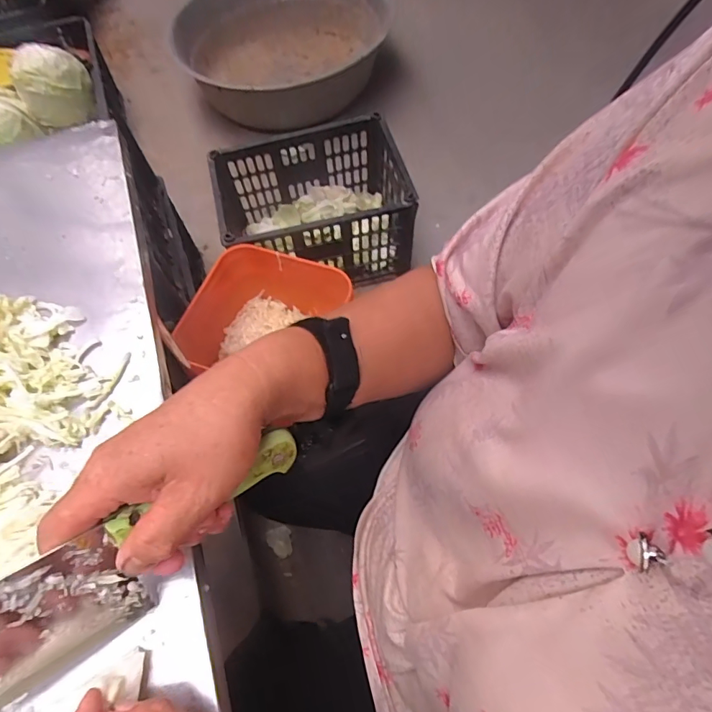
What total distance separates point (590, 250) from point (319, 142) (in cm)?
118.2

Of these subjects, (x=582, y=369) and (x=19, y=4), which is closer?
(x=582, y=369)

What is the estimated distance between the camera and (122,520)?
22.0 cm

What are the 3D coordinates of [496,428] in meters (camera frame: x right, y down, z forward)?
(0.077, 0.041, 0.255)

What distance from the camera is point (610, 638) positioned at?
0.18 metres

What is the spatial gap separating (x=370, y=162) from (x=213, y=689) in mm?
1372

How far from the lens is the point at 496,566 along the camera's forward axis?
0.25 meters

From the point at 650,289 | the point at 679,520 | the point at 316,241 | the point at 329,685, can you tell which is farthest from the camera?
the point at 316,241

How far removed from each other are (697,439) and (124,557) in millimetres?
251

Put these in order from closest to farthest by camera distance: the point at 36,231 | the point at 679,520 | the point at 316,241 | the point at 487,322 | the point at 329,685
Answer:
1. the point at 679,520
2. the point at 487,322
3. the point at 36,231
4. the point at 329,685
5. the point at 316,241

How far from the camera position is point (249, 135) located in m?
1.63

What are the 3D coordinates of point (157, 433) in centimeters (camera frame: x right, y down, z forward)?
(-9.7, 3.8, 21.4)

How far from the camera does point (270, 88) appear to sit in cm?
145.9

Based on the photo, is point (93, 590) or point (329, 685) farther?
point (329, 685)

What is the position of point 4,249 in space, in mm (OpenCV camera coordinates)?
(-327, -98, 410)

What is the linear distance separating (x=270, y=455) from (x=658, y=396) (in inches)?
7.56

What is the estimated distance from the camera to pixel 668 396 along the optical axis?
178 mm

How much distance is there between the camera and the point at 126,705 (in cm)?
22.3

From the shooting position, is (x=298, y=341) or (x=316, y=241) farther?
(x=316, y=241)

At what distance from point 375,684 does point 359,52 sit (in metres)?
2.28

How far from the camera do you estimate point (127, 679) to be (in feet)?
0.78

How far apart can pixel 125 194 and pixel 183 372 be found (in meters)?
0.45

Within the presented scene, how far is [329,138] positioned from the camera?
1288mm
